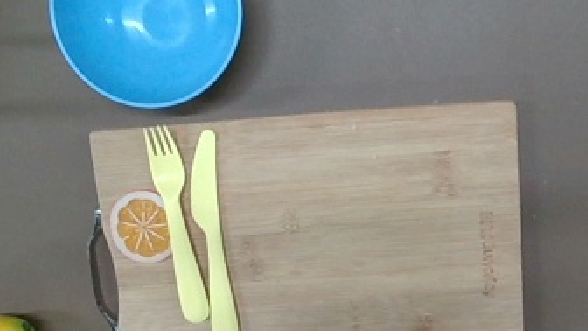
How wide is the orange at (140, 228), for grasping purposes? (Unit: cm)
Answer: 4.5 cm.
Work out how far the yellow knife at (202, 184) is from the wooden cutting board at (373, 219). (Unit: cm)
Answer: 13.5 cm.
